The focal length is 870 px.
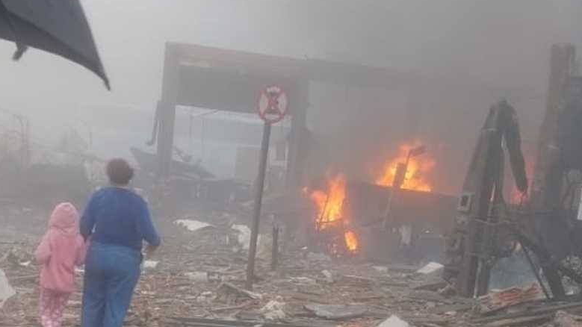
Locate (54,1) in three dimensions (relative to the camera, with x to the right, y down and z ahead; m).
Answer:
(-0.48, -0.33, 1.76)

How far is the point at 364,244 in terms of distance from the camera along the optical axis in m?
16.4

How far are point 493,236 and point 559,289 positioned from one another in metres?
1.19

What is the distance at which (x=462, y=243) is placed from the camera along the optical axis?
11906mm

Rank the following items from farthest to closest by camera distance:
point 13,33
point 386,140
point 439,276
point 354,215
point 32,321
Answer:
point 386,140, point 354,215, point 439,276, point 32,321, point 13,33

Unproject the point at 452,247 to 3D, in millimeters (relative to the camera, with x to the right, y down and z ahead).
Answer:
(2198, 1149, 12006)

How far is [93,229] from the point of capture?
700 centimetres

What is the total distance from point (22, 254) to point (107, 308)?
5797 millimetres

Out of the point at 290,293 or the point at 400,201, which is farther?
the point at 400,201

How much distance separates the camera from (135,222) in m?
6.92

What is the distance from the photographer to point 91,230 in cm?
701

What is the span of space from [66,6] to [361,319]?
8.55 meters

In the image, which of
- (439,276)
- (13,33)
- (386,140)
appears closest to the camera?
(13,33)

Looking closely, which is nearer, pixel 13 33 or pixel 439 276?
pixel 13 33

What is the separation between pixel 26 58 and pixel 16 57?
36287 mm

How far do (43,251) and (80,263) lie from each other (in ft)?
1.04

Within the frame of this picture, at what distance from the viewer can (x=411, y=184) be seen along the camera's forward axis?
787 inches

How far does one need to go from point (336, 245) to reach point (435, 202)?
206 centimetres

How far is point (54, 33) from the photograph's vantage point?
1732 millimetres

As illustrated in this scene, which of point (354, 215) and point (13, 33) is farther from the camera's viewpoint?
point (354, 215)

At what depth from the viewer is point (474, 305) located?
35.6 feet

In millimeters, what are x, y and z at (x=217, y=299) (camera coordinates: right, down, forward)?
(-895, 1652, 10488)

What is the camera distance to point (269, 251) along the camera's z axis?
1491 cm
